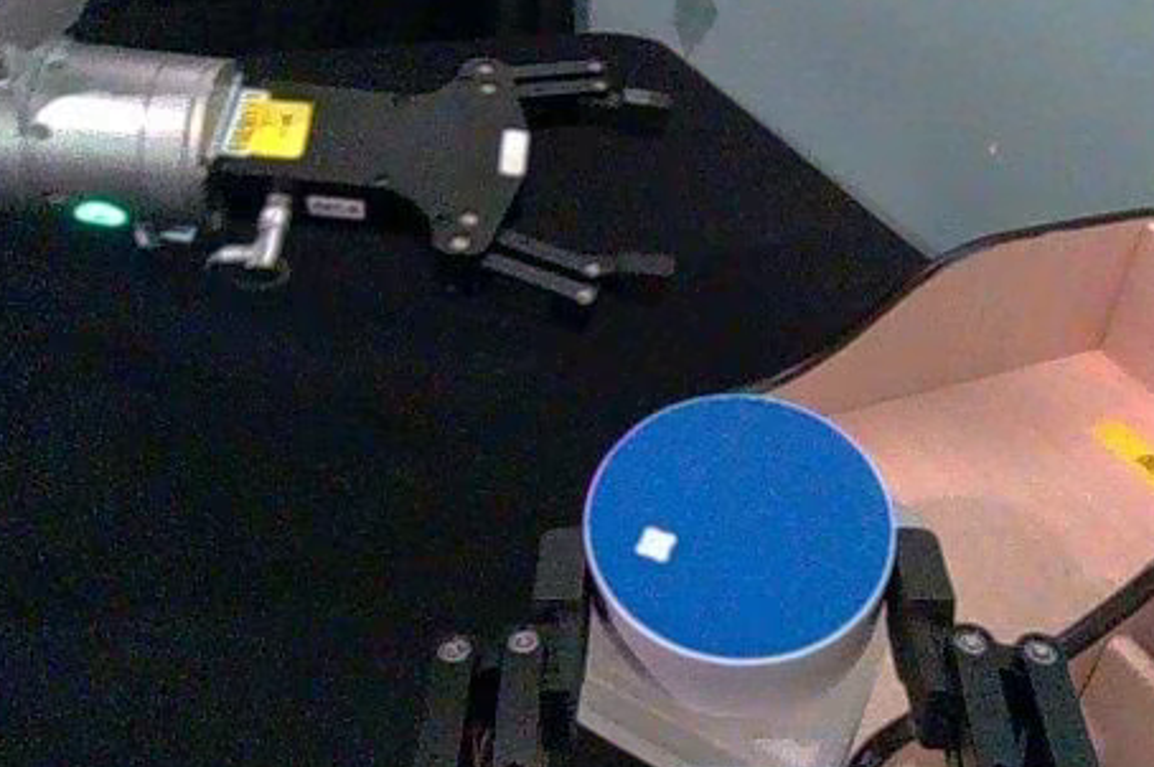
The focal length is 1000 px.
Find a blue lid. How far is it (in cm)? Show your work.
Location: (740, 537)
Edge pixels: (585, 528), (893, 528)
Size in the image = 893 − 585 = 308 px
Actual size ≈ 4.6 cm
Depth = focal length × actual size / size in the image = 1000 × 4.6 / 308 = 14.9 cm
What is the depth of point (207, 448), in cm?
39.2
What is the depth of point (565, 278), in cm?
31.7
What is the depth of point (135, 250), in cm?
50.6
